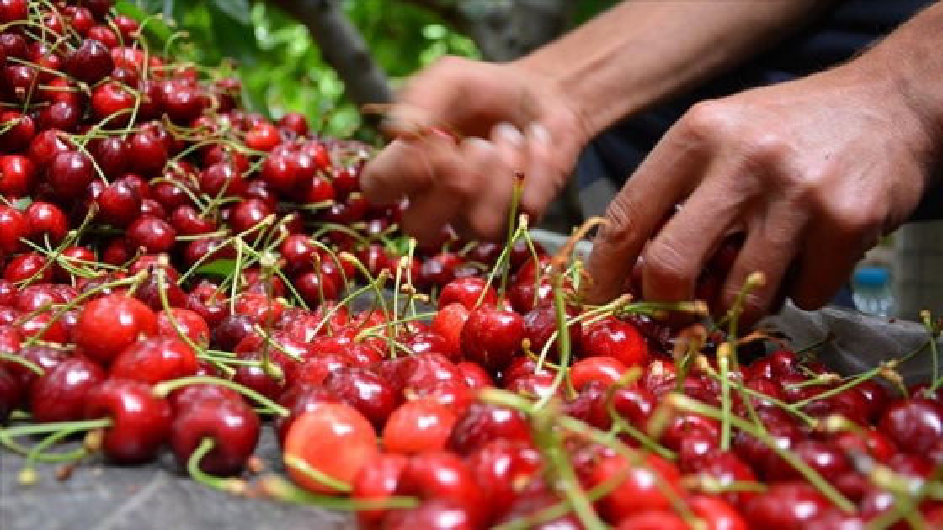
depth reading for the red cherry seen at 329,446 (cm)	34.2
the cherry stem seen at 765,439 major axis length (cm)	4.7
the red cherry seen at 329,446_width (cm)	2.2
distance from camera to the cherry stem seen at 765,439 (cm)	32.3
